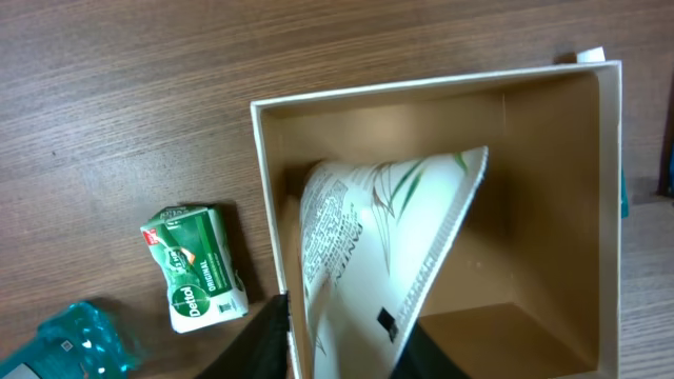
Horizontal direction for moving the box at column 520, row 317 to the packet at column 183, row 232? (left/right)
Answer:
Left.
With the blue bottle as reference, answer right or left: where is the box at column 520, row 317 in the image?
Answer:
Right.
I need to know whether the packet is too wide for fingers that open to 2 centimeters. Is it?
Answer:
Yes.
